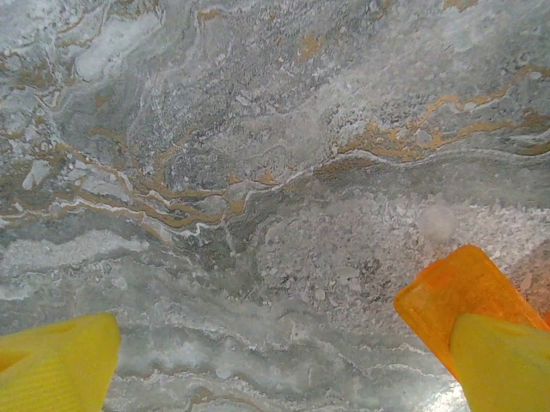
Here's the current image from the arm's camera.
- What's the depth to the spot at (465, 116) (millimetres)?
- 109 mm
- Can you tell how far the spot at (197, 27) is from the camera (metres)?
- 0.122 m
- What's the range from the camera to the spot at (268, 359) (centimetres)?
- 12.9 cm
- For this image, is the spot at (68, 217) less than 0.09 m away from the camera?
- No
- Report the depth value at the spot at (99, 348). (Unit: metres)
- 0.085 m
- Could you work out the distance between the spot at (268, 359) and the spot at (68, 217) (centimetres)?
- 10.1 cm
